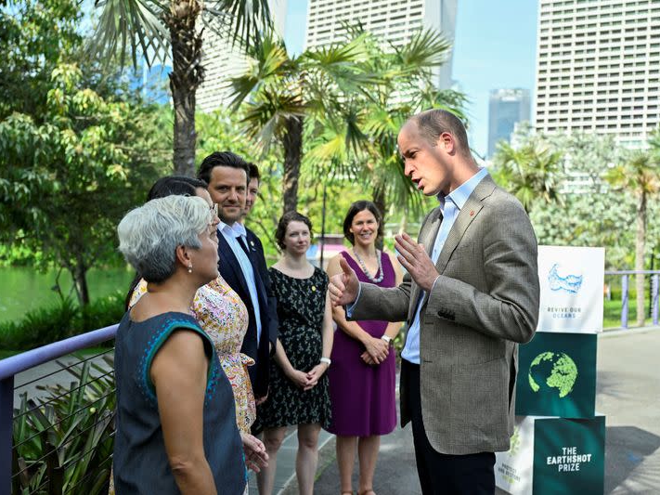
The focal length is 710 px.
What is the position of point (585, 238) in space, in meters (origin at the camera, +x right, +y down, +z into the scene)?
(14.55, -0.53, 40.41)

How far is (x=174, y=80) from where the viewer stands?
7.28 meters

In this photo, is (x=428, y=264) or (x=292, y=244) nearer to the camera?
(x=428, y=264)

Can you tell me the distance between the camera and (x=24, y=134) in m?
13.1

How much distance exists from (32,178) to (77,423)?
11505mm

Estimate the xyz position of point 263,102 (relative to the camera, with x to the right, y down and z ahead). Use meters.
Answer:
(-0.84, -1.83, 8.99)

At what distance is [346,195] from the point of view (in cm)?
4193

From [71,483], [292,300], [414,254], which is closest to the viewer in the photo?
[414,254]

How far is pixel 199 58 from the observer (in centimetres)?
728

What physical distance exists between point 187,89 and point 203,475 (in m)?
6.05

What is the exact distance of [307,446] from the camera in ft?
14.1

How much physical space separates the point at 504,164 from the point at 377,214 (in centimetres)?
3149

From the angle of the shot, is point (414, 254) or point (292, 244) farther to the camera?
point (292, 244)

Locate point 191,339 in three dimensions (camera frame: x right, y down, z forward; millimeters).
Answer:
(-336, 223, 1731)

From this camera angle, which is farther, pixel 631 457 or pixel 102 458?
pixel 631 457

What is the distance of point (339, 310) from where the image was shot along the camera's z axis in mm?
4718

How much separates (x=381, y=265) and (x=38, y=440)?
96.6 inches

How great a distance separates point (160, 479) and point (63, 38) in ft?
46.1

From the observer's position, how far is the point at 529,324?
2.29 m

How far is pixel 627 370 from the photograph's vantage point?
32.3ft

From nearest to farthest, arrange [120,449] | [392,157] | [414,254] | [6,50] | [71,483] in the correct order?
[120,449], [414,254], [71,483], [392,157], [6,50]

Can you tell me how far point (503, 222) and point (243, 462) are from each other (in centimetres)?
113

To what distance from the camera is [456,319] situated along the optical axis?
2.33 meters
